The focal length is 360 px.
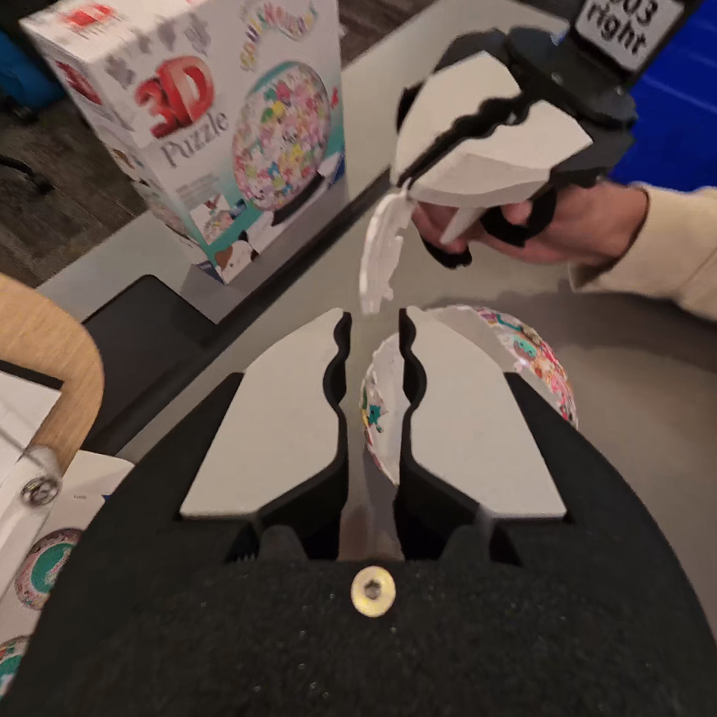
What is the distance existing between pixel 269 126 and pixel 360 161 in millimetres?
158

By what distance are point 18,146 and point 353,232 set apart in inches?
68.58

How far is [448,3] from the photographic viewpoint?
0.533m

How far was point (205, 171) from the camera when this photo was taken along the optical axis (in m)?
0.255

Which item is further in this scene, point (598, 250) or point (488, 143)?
point (598, 250)

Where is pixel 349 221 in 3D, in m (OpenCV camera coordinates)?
(-0.008, -0.147, 0.375)

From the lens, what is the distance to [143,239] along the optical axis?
37.1cm

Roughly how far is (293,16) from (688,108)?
34.5cm

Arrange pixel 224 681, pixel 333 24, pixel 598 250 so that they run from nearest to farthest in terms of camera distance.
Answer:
pixel 224 681 < pixel 598 250 < pixel 333 24

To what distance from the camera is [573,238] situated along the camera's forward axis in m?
0.219

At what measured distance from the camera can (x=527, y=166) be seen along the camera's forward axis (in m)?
0.123

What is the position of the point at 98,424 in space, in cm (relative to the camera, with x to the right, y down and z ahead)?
(-20.3, 4.9, 30.2)

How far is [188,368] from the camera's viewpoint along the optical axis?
318 millimetres

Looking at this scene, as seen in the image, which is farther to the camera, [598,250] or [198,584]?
[598,250]

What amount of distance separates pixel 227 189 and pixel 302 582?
29.7 cm

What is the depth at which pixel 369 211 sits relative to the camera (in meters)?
0.381

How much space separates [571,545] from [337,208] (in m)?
0.382

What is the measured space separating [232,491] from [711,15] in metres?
0.657

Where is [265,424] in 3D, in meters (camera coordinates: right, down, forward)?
(-0.020, 0.014, 0.081)

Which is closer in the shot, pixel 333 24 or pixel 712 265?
pixel 712 265

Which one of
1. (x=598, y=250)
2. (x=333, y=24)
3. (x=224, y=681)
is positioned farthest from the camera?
(x=333, y=24)

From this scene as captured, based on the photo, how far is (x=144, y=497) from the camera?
0.069 metres

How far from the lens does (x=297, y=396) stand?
8.8cm
